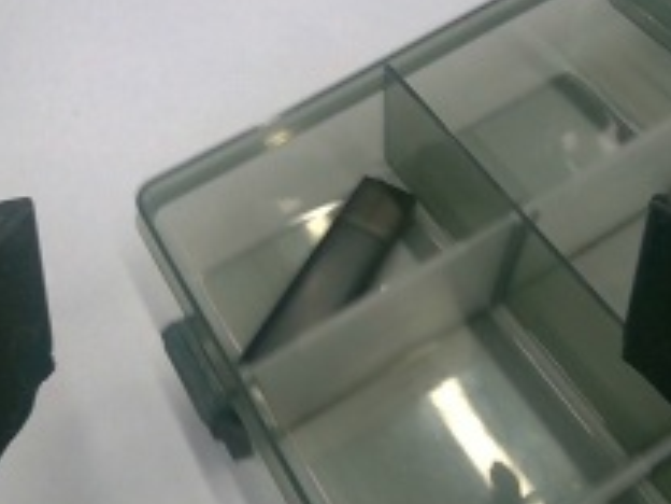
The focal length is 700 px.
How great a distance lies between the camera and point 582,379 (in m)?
0.159

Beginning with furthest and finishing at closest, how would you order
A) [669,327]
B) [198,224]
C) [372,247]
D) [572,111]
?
[572,111]
[372,247]
[198,224]
[669,327]

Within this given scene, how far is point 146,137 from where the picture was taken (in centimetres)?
20.8

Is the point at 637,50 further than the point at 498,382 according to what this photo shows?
Yes

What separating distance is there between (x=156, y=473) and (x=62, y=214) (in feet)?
0.264

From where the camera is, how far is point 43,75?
22.3 centimetres

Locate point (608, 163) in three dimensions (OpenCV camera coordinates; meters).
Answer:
(0.054, -0.018, 0.144)

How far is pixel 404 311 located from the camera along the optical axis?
0.144 m

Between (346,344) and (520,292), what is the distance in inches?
1.76

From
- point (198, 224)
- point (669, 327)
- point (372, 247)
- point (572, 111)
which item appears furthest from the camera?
point (572, 111)

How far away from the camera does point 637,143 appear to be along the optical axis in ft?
0.478

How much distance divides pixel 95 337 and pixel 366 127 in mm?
87

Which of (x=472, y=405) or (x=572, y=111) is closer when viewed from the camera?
(x=472, y=405)

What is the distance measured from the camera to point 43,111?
21.6 cm

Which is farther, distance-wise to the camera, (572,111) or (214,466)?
(572,111)

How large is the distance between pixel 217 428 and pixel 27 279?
0.063m

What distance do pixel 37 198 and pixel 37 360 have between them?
0.121m

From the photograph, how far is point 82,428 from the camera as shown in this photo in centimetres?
16.7

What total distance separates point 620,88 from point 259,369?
0.135 metres

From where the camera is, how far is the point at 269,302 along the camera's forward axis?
7.03 inches

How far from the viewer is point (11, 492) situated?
0.161m

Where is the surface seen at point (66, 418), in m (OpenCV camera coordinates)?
(-0.066, 0.041, 0.168)

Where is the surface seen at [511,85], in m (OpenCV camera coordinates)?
(0.047, -0.045, 0.193)
